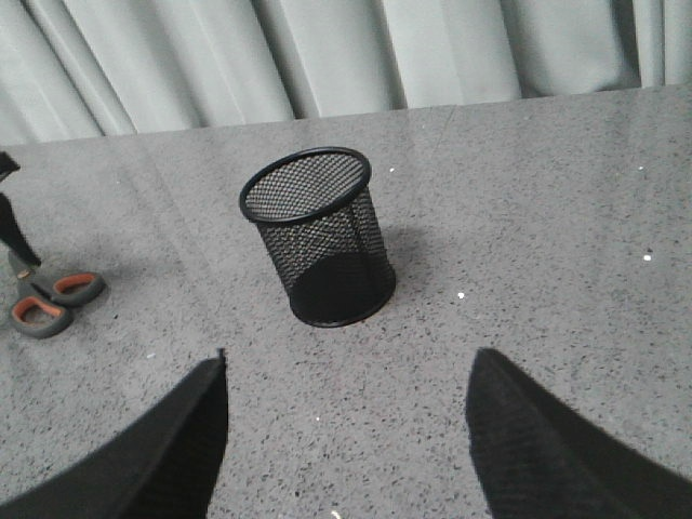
The distance from the fingertips to the scissors at (x=51, y=296) is 45 cm.
